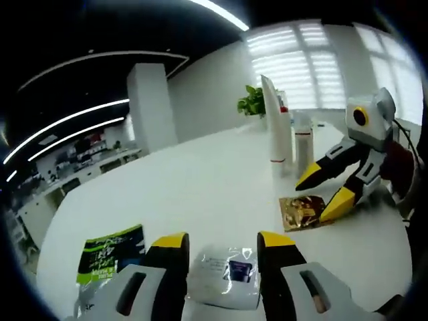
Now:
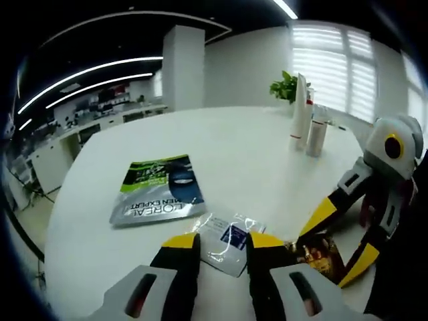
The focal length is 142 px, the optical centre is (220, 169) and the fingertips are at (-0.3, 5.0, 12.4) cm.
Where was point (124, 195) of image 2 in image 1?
[81, 287]
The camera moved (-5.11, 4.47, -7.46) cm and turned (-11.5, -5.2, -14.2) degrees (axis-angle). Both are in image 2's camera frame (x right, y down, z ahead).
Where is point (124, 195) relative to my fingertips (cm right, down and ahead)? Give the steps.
In image 1: (81, 287)
Lens distortion: too large to triangulate
Depth by eye ≈ 16.1 cm
Right of the camera ≈ -13.3 cm
Down from the camera ≈ 3.6 cm
From the fingertips = (right, down, depth) - fingertips = (-13.3, 3.6, 16.1) - (-0.3, 5.0, 12.4) = (-13.0, -1.4, 3.7) cm
Between the fingers? no
